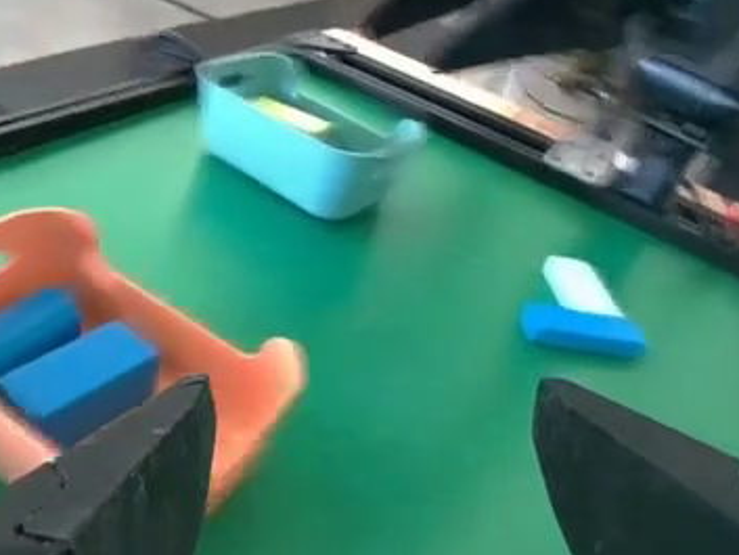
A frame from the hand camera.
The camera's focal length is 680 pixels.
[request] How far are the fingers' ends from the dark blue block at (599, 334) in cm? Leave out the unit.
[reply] 35.2
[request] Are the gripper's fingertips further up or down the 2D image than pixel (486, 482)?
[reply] Up
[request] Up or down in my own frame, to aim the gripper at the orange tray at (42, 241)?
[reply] down
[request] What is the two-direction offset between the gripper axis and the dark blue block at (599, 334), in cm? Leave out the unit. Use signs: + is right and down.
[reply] [16.5, 11.5]
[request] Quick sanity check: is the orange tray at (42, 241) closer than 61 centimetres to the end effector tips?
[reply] Yes
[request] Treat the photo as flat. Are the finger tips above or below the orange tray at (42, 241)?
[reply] Below
